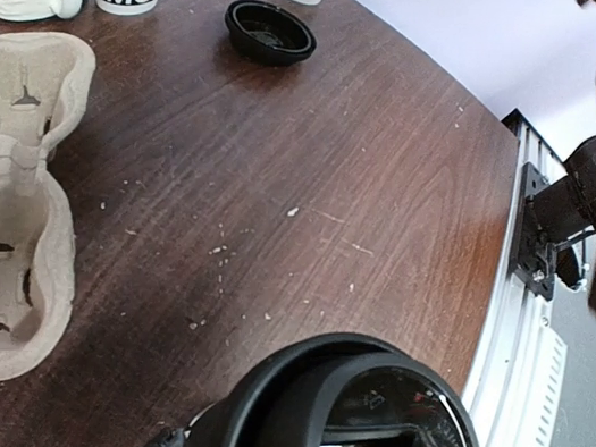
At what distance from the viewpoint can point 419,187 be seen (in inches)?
12.99

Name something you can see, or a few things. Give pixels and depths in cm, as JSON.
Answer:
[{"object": "loose black lid", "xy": [269, 28], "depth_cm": 34.8}]

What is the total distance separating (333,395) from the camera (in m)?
0.08

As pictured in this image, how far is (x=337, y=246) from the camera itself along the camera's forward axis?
0.862 ft

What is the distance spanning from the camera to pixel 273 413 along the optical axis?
8.0cm

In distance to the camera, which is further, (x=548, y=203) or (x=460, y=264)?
(x=548, y=203)

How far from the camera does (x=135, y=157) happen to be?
0.763ft

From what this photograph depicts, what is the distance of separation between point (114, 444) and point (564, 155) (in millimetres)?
700

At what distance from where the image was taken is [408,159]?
0.34 m

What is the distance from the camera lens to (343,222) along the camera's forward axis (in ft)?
0.90

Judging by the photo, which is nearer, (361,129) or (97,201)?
(97,201)

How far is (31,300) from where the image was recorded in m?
0.16

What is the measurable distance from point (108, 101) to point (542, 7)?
539 millimetres

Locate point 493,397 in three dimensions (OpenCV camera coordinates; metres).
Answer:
(0.157, 0.137, 0.256)

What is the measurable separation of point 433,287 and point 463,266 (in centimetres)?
4.8

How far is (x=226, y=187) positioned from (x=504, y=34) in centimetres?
47.3

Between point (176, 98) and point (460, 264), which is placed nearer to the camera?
point (176, 98)

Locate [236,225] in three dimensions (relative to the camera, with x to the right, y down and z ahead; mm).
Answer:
(-39, 1, 239)
